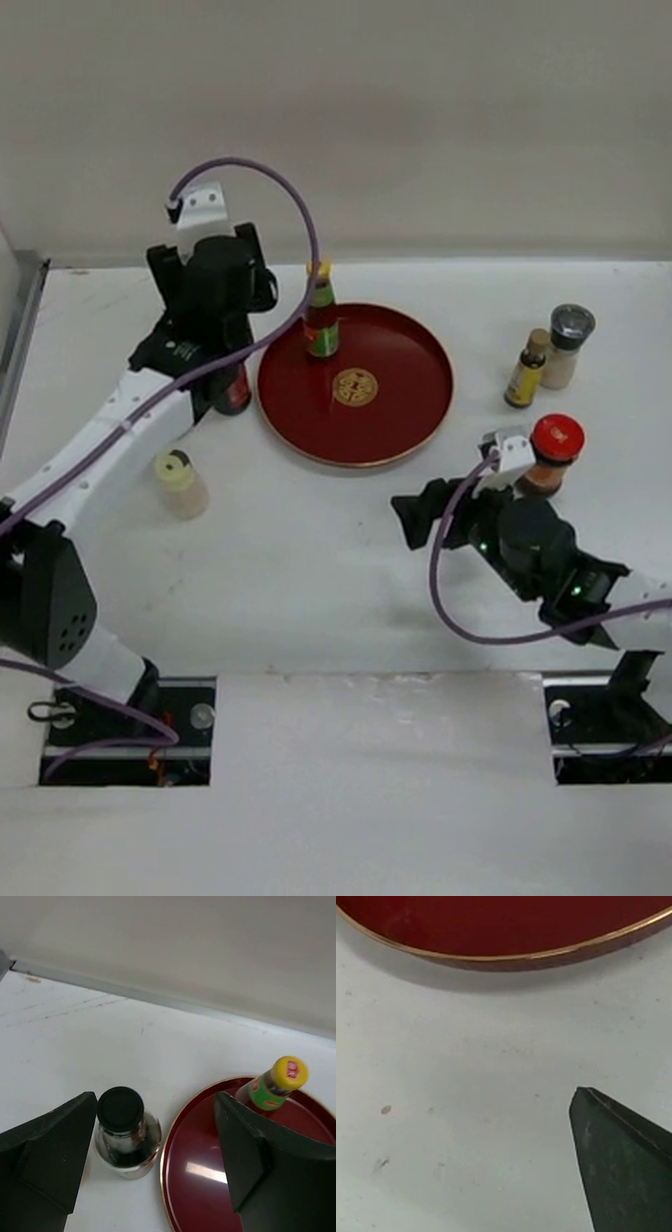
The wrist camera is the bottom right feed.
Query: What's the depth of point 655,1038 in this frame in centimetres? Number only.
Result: 26.2
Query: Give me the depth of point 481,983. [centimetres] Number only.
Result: 29.5
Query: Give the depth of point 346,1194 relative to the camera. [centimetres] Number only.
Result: 27.0
